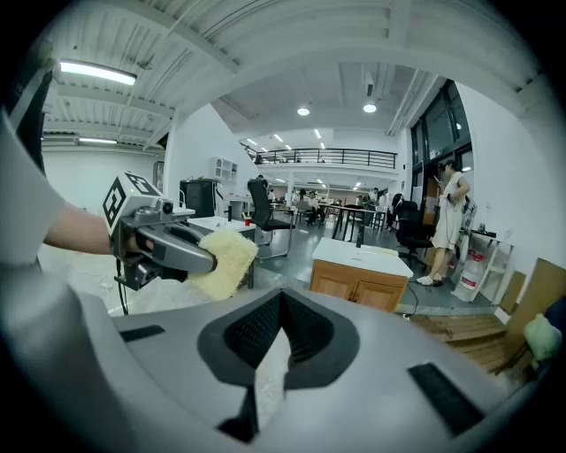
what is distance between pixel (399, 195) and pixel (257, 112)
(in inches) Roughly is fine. Around 320 inches, point to point.
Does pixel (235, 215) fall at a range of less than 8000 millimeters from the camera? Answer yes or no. yes
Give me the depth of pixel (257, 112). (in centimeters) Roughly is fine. It's 618 centimeters away.
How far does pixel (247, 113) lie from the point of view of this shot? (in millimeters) Pixel (247, 113) sits about 6254 millimeters away.
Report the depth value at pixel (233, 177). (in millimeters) It's about 4311 millimeters away.
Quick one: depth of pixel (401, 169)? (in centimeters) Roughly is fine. It's 438 centimeters away.
